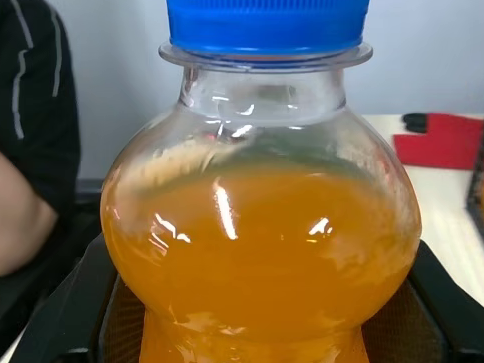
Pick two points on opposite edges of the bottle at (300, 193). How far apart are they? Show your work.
True size ≈ 5.5 cm
Opposite edges: (103, 193), (413, 193)
Size in the image = 413 − 103 = 310 px
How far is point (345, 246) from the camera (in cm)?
6.0
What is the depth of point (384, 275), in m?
0.064
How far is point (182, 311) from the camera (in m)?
0.063
